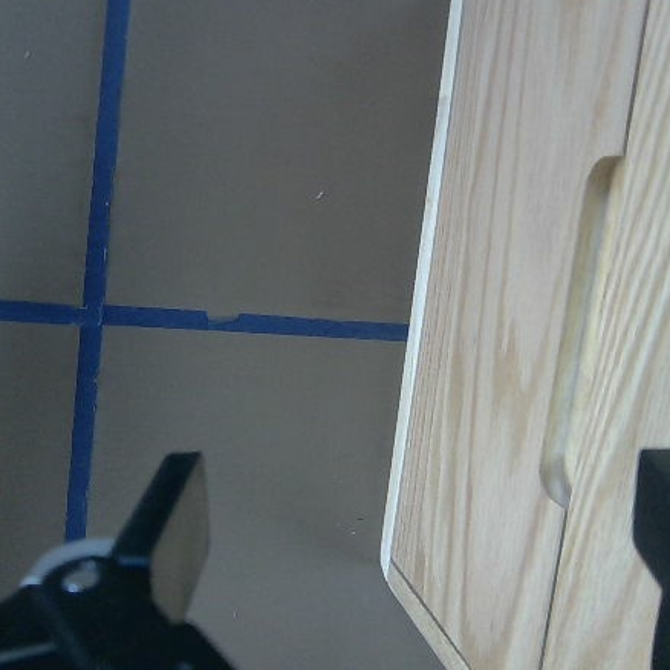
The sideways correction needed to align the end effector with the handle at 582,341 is 5.9 centimeters right.
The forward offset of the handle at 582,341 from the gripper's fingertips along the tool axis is 8.9 centimeters.
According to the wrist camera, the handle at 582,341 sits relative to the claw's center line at 0.7 centimeters up.
